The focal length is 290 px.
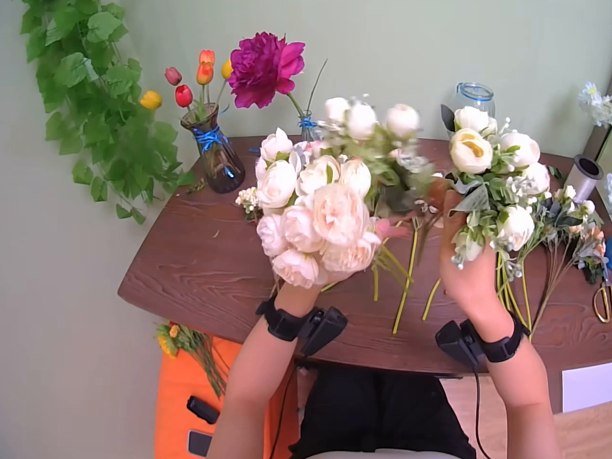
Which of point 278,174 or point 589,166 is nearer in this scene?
point 278,174

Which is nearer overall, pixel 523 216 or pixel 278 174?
pixel 523 216

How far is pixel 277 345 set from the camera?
12.57 inches

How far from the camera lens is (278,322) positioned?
312 millimetres

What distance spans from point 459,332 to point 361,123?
0.788 feet

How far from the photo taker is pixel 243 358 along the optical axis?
32.1 centimetres

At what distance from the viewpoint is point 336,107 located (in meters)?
0.224

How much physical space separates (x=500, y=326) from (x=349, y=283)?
0.296m

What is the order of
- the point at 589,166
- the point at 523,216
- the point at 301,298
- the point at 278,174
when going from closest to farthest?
the point at 523,216
the point at 278,174
the point at 301,298
the point at 589,166

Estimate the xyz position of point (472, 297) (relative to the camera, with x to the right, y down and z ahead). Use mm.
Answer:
(139, 60, 215)

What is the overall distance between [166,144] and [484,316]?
2.907 feet

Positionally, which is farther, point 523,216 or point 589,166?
point 589,166

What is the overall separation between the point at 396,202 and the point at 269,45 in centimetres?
35.8

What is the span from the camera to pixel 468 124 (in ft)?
0.553

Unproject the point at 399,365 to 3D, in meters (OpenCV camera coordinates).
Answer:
(0.136, 0.213, 0.402)

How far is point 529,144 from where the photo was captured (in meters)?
0.139

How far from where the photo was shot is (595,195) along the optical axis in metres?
0.498

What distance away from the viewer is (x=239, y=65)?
0.458m

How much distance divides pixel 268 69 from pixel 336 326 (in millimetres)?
404

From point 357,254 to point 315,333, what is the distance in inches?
7.09

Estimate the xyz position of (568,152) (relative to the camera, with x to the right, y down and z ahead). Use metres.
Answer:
(0.746, -0.217, 0.568)

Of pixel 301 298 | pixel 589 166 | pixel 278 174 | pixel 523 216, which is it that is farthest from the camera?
pixel 589 166

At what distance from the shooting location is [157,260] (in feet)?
2.109
